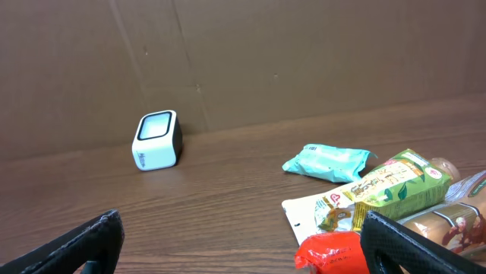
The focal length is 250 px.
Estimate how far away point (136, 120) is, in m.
0.671
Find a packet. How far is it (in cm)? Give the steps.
Location: (332, 164)
Endpoints: (292, 159), (363, 167)
Apparent span = √((363 - 292)² + (167 - 159)²) = 71 px
Real span ≈ 11.2 cm
Depth = focal length × real span / apparent span = 250 × 11.2 / 71 = 39.4 cm
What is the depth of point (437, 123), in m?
0.467
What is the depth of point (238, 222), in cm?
34.5
